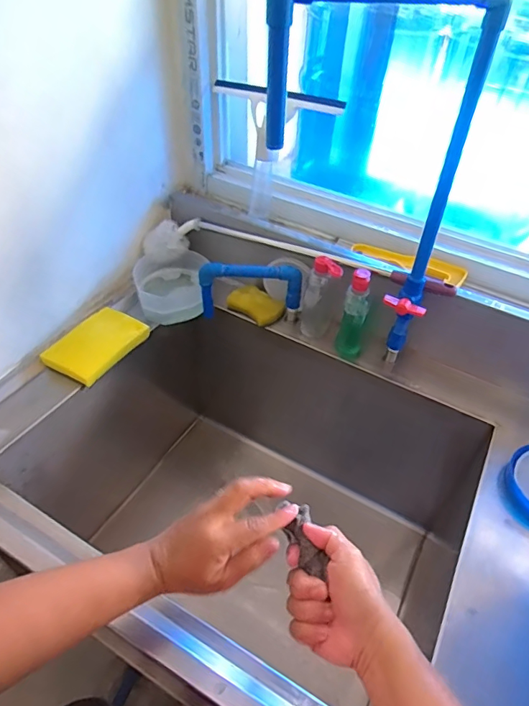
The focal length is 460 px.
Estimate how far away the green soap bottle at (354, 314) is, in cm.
79.6
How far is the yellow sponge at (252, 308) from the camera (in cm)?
88.8
